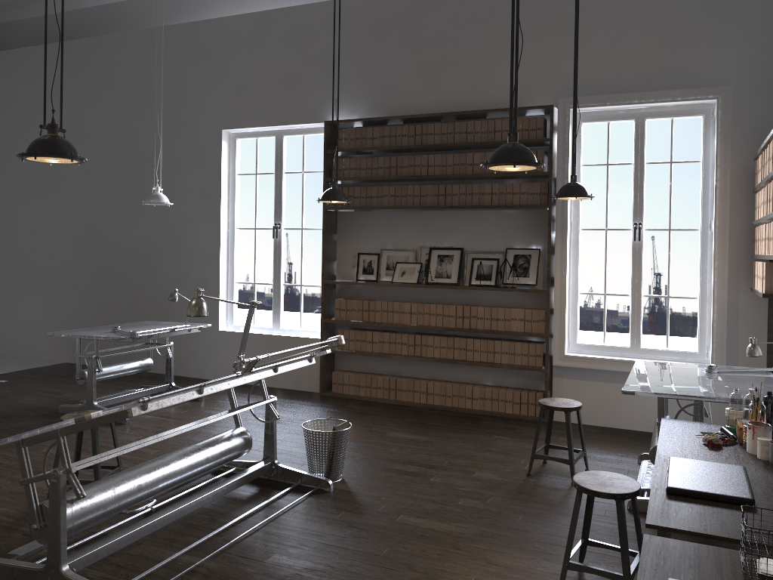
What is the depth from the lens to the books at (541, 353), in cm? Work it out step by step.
Edges: (541, 343), (540, 367)
Physical size parallel to the image plane ~ 23.7 cm
Size in the image = sqrt((541 - 540)**2 + (367 - 343)**2) = 24 px
Focal length ~ 670 px
Depth = focal length * physical size / size in the image = 670 * 23.7 / 24 = 661.6 cm
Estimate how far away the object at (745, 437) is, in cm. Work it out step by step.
Edges: (747, 423), (745, 448)
Physical size parallel to the image plane ~ 12.4 cm
Size in the image = sqrt((747 - 745)**2 + (448 - 423)**2) = 25 px
Depth = focal length * physical size / size in the image = 670 * 12.4 / 25 = 332.3 cm
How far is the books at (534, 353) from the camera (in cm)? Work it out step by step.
Edges: (534, 342), (534, 366)
Physical size parallel to the image plane ~ 23.4 cm
Size in the image = 366 - 342 = 24 px
Depth = focal length * physical size / size in the image = 670 * 23.4 / 24 = 653.2 cm
